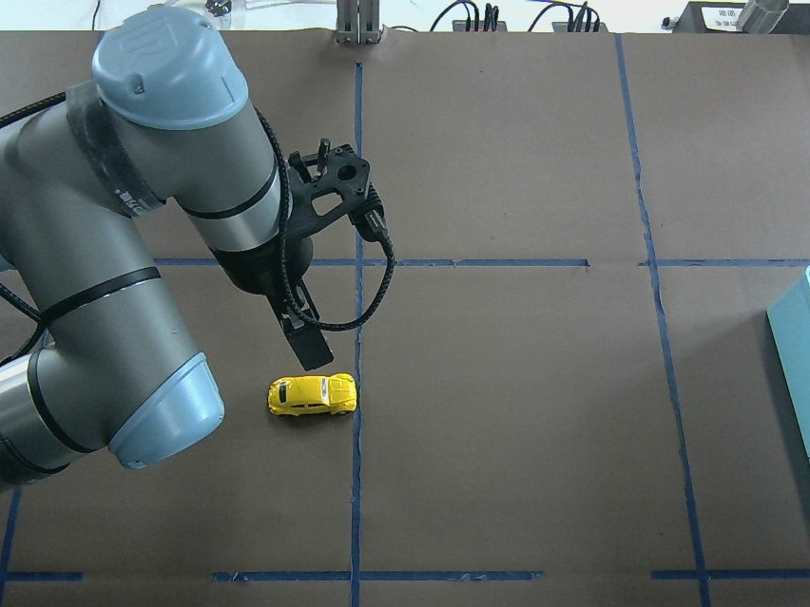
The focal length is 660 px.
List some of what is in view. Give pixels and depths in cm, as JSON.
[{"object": "black box with metal cylinder", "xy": [721, 16], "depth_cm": 110.2}, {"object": "aluminium frame post", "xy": [356, 22], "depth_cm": 99.2}]
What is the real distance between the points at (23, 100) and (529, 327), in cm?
80.7
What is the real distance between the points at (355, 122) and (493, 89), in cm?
21.9
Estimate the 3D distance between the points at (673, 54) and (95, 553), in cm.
107.6
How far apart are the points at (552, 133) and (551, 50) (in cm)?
15.4
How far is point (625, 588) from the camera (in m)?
0.756
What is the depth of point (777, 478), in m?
0.797
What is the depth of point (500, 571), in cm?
76.0
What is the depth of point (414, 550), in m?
0.766
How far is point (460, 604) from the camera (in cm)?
74.8
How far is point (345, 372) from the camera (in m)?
0.827
